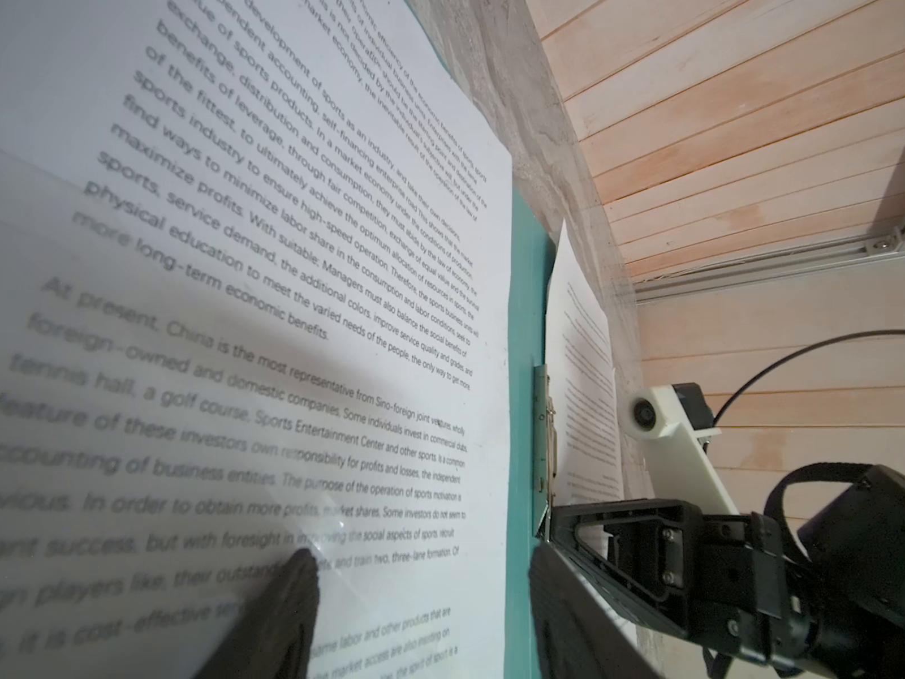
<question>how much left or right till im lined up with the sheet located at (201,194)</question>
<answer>4.9 cm to the left</answer>
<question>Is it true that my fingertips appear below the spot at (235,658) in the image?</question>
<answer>no</answer>
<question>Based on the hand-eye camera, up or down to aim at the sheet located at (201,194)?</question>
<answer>up</answer>
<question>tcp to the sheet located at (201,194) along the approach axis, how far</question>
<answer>approximately 3.1 cm</answer>
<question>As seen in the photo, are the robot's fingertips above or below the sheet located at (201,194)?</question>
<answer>below</answer>
